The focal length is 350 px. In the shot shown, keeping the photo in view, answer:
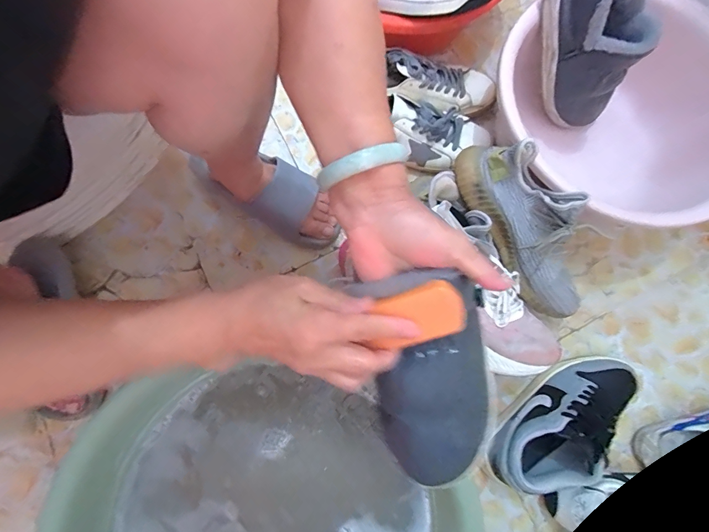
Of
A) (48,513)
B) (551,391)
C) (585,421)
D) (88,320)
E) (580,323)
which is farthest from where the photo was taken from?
(580,323)

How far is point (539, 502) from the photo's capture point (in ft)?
1.729

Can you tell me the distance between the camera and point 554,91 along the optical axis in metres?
0.583

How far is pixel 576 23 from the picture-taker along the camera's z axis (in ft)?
1.601

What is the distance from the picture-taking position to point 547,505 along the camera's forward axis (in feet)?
1.709

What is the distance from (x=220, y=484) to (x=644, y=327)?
681 millimetres

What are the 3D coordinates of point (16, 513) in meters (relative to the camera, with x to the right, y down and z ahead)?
(-0.482, 0.353, 0.504)

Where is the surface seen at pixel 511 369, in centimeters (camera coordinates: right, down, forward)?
(20.3, 13.4, 45.8)

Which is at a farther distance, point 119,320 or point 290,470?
point 290,470

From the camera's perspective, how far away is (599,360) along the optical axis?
0.541 meters

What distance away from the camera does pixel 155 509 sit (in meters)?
0.431

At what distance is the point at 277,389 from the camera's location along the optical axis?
1.506 ft

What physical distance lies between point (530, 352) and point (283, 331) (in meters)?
0.342

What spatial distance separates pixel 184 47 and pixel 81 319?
0.196 m

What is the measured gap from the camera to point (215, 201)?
1.974 ft

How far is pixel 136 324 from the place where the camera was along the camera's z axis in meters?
0.258

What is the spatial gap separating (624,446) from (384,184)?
592 millimetres

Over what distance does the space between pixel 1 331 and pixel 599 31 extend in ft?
2.306

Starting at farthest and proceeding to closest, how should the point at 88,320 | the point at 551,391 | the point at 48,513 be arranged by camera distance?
the point at 551,391, the point at 48,513, the point at 88,320

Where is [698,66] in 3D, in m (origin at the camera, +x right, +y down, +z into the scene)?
(0.550, -0.319, 0.564)

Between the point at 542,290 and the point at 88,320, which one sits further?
the point at 542,290

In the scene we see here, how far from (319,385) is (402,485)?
0.160 m

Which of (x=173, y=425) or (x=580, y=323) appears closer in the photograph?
(x=173, y=425)
